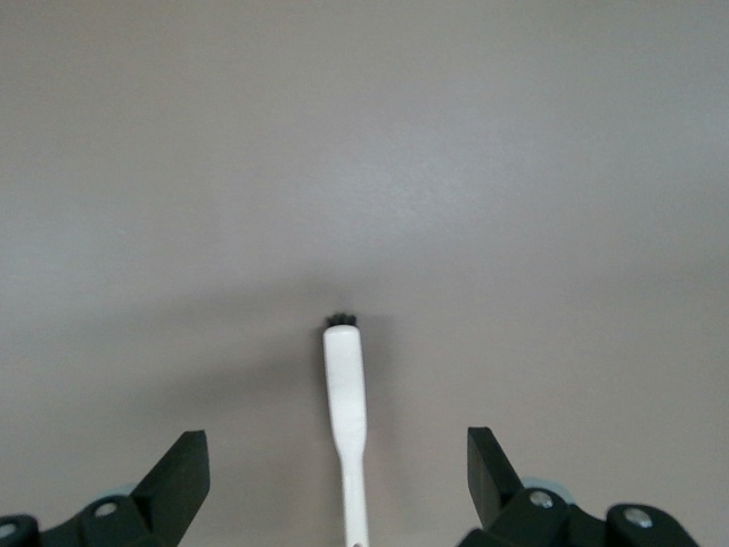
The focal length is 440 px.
Q1. From the camera, how far is the point at (x=335, y=65)?
A1. About 49.0cm.

Q2. How far off is the point at (x=695, y=381) from whoever took this picture?
A2. About 54.9cm.

Q3. Find the depth of the point at (x=276, y=247).
A3. About 50.9cm.

Q4. The point at (x=460, y=284): less than 100cm from camera? Answer yes or no.
A4. Yes.

Q5. Camera-to-point at (x=134, y=269) range?
A5. About 50.5cm.

Q6. Which is farther away in this picture, the point at (x=187, y=500) or the point at (x=473, y=285)?
A6. The point at (x=473, y=285).

Q7. Give an estimate of the distance between the point at (x=473, y=285) and the point at (x=134, y=269).
A7. About 39.4cm.

